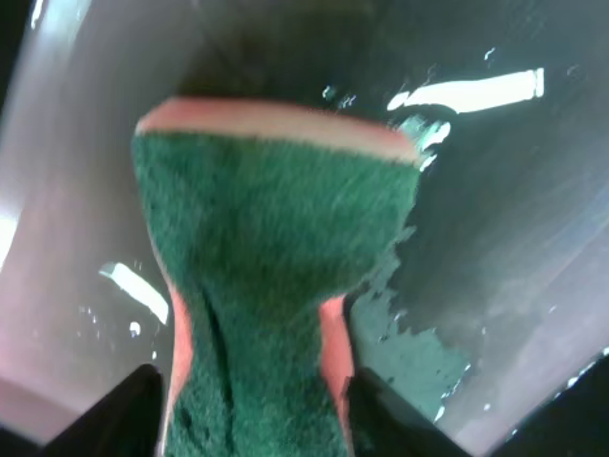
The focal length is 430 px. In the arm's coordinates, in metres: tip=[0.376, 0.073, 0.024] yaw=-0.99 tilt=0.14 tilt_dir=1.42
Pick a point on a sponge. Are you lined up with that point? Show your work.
Sponge: pixel (278, 206)
Spot straight below the gripper: (251, 386)
Offset right in the picture ≈ 0.004 m
Offset up in the picture ≈ 0.043 m
Picture right, in the arm's axes = (cos(yaw), sin(yaw)) = (cos(-0.99), sin(-0.99)) = (0.549, -0.836)
Picture up, in the arm's axes = (-sin(yaw), cos(yaw)) = (0.836, 0.549)
Move = offset right · picture right + offset up · picture up = 0.004 · (0.549, -0.836) + 0.043 · (0.836, 0.549) = (0.038, 0.020) m
Target = tip + move = (0.376, 0.073) + (0.038, 0.020) = (0.414, 0.093) m
Distance to move = √(0.038² + 0.020²) = 0.043 m
Lined up (within 0.02 m)? 0.043 ≥ 0.02, so no
